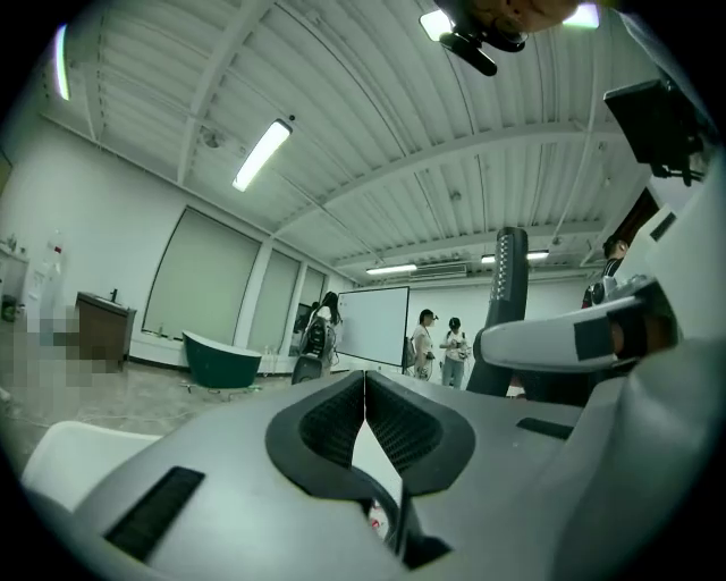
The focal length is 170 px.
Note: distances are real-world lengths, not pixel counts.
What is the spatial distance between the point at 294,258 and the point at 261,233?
76.3 centimetres

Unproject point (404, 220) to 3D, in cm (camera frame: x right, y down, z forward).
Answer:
(63.6, -108.7, 249.7)

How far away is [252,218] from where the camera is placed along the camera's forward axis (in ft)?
7.534

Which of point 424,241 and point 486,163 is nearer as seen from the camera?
point 486,163

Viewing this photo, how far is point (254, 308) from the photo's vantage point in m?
2.540

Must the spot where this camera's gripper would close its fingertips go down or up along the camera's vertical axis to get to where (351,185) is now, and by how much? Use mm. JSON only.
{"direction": "up", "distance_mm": 1329}

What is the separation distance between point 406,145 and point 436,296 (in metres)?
3.254

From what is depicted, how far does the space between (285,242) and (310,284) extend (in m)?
0.991

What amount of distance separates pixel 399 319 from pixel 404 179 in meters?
1.699

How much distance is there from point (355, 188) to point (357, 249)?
1.442 meters

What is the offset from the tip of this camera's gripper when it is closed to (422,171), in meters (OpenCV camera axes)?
(0.673, -1.422, 1.568)

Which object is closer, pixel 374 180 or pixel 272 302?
pixel 374 180

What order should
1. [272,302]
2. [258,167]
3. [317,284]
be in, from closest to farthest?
[258,167], [272,302], [317,284]

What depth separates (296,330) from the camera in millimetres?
3168

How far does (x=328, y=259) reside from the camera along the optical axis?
11.919 feet

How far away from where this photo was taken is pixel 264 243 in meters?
2.613

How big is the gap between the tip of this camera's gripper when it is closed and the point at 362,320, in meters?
2.269

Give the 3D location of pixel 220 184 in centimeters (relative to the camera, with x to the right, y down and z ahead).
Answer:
(-191.1, -143.5, 168.1)

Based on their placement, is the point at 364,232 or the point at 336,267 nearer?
the point at 364,232

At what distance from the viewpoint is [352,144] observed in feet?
4.721

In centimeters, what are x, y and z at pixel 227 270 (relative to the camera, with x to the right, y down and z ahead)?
(-207.3, -31.3, 221.5)

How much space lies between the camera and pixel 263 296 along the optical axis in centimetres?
270.1

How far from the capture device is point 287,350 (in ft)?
9.826

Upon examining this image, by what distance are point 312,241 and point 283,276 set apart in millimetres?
844

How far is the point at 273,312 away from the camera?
2865mm

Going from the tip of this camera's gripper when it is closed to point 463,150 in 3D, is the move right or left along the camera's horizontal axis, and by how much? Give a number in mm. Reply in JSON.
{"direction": "right", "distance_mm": 936}

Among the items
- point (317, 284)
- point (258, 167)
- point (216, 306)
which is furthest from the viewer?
point (317, 284)
